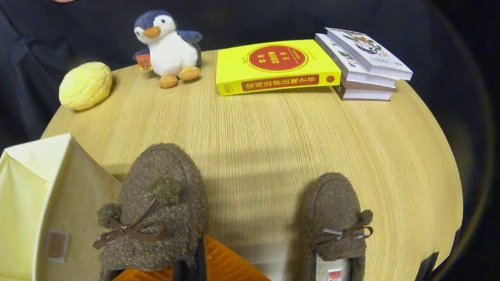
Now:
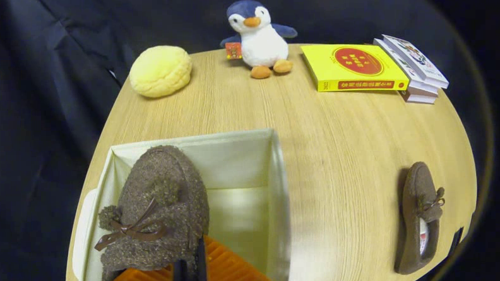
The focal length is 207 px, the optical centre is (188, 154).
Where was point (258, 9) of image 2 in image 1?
[158, 19]
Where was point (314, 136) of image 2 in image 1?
[197, 143]
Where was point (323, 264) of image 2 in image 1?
out of view
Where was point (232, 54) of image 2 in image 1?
[144, 66]
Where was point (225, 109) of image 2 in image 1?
[125, 120]
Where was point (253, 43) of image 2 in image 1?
[158, 54]
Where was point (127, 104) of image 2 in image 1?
[60, 116]
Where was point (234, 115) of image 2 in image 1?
[130, 125]
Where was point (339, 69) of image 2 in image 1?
[248, 68]
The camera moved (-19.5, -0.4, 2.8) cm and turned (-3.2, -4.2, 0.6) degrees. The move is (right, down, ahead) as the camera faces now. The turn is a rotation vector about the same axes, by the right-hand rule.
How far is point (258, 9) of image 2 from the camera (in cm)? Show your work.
Same point in image 1: (158, 19)
Lens distortion: too large to triangulate
Depth by eye ≈ 32.4 cm
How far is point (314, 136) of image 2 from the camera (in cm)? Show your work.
Same point in image 1: (197, 143)
Lens distortion: too large to triangulate
Depth by eye ≈ 34.0 cm
